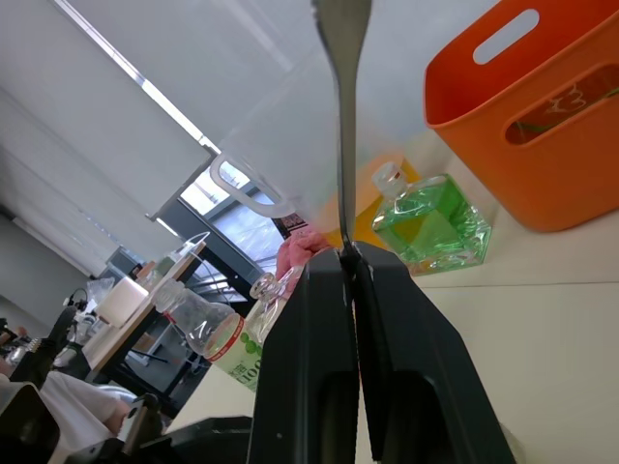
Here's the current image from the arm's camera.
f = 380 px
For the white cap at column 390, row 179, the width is 2.9 centimeters.
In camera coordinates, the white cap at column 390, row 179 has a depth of 39.4 centimeters.
